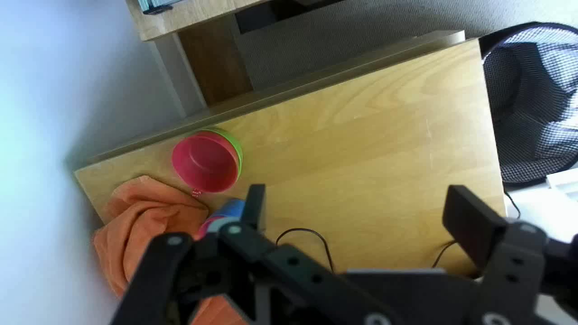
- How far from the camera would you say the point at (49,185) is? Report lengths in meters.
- 0.659 m
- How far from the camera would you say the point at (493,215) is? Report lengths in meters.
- 0.127 m
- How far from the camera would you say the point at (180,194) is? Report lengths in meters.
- 0.673 m
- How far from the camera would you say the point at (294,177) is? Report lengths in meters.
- 0.623 m
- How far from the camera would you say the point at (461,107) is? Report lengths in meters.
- 0.523 m
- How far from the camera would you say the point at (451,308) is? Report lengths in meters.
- 0.082 m
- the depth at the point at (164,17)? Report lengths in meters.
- 0.587 m
